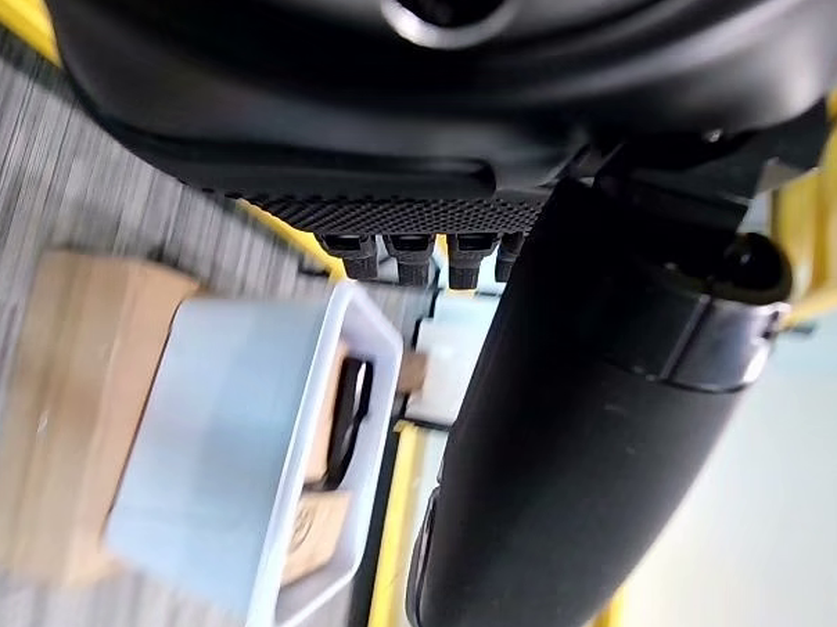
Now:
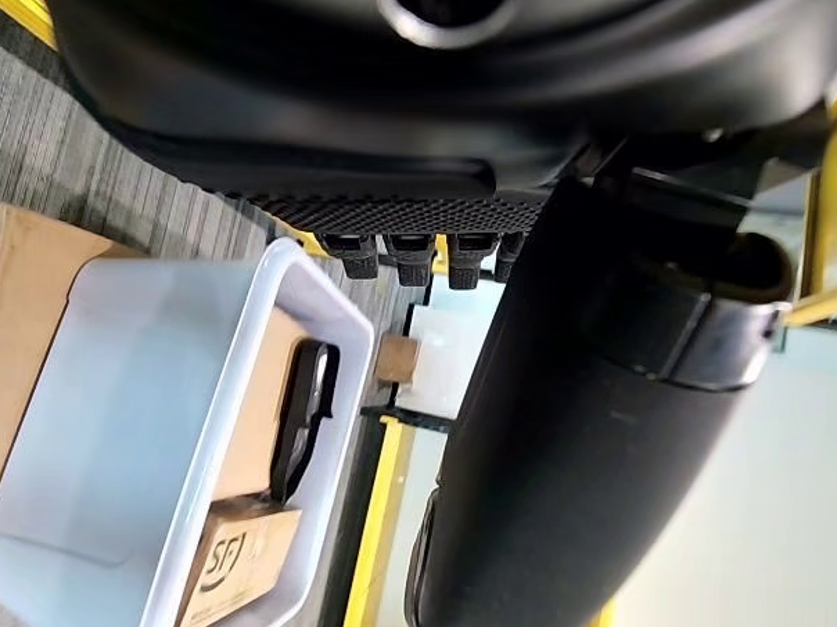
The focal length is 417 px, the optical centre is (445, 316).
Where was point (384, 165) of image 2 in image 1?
on the gripper
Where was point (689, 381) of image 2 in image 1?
on the gripper
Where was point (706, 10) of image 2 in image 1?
on the gripper
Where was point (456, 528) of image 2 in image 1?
on the gripper
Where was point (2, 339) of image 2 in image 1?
[127, 364]
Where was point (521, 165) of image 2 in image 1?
on the gripper
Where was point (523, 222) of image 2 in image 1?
on the gripper
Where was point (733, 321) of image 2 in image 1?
on the gripper
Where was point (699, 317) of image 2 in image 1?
on the gripper
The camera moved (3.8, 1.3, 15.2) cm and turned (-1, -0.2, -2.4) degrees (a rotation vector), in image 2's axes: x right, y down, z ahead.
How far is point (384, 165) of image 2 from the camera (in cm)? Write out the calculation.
In image 1: it moves with the camera, so can't triangulate
Estimated depth ≈ 5.6 cm
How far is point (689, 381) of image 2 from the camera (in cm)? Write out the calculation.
In image 1: it moves with the camera, so can't triangulate
Estimated depth ≈ 5.3 cm
